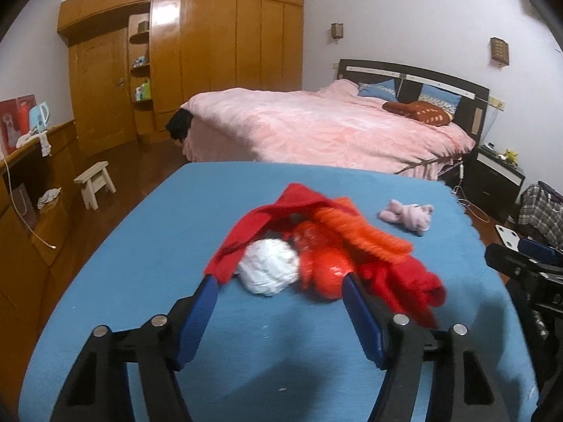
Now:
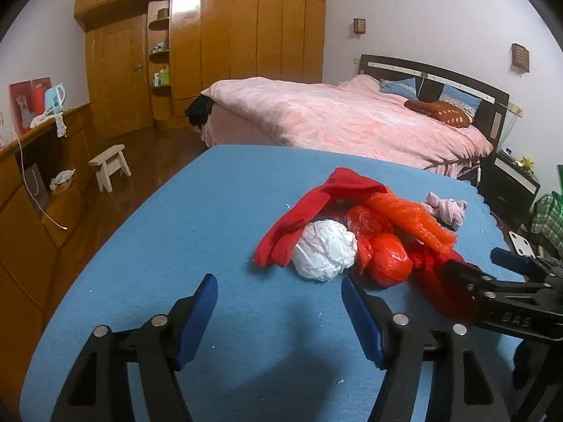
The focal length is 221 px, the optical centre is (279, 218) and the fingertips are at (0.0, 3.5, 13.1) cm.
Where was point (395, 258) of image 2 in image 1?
[333, 274]
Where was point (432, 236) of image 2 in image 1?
[377, 249]
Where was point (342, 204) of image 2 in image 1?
[296, 218]
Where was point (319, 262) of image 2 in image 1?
[261, 278]
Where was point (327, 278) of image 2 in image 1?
[272, 292]
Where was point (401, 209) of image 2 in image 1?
[341, 224]
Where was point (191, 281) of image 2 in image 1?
[162, 295]
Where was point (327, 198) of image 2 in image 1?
[266, 219]
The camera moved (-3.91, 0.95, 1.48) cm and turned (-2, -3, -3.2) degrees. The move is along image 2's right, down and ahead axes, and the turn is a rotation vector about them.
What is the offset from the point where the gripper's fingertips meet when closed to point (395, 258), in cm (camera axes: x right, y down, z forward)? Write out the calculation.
Same point in image 1: (333, 274)
Lens distortion: too large to triangulate
Depth ≈ 15.2 cm
Right of the camera ≈ 9.0 cm
Down from the camera ≈ 3.1 cm
Offset = (right, down, depth) - fingertips = (9.0, 3.1, 15.2) - (0.0, 3.5, 13.1) = (9.0, -0.4, 2.1) cm
Between the fingers? no
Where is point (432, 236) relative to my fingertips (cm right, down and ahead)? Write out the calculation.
Same point in image 1: (377, 249)
Lens distortion: too large to triangulate
Depth ≈ 16.0 cm
Right of the camera ≈ 13.5 cm
Down from the camera ≈ 1.6 cm
Offset = (right, down, depth) - fingertips = (13.5, 1.6, 16.0) - (0.0, 3.5, 13.1) = (13.5, -1.9, 2.9) cm
Between the fingers? no
